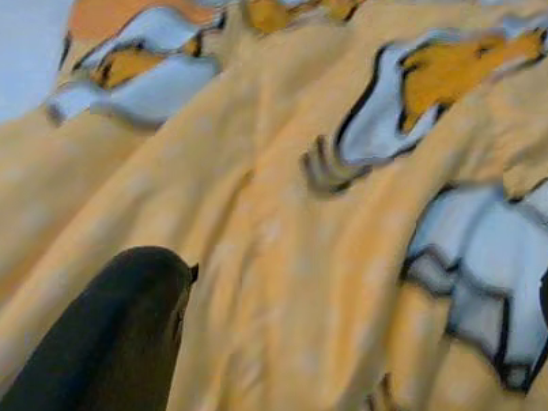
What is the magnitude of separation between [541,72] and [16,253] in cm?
35.6

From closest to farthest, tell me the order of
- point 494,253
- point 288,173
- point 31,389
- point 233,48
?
point 31,389
point 494,253
point 288,173
point 233,48

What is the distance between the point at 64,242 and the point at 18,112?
18.8 cm

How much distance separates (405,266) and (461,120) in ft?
0.40

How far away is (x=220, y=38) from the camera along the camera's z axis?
1.539ft

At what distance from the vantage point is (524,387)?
0.818 ft

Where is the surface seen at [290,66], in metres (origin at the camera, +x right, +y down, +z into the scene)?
(0.013, -0.104, 0.416)

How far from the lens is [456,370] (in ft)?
0.80

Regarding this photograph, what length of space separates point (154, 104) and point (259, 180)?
11.2 cm

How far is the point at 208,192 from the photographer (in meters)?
0.30

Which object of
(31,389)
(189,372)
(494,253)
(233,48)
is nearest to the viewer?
(31,389)

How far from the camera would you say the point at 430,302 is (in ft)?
0.83

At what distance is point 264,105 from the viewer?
368 mm

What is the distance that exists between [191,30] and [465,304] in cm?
35.3

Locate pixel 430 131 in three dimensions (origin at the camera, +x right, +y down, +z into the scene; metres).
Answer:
(0.097, -0.046, 0.334)

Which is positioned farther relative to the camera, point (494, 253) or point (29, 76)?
point (29, 76)

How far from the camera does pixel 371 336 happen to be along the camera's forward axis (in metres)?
0.25

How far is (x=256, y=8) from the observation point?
1.754 feet

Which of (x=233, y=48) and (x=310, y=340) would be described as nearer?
(x=310, y=340)

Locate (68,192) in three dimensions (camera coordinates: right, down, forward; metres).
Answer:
(-0.108, -0.007, 0.305)

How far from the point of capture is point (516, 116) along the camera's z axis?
339mm

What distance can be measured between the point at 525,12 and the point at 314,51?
219 millimetres

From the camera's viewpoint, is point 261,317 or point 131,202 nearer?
point 261,317
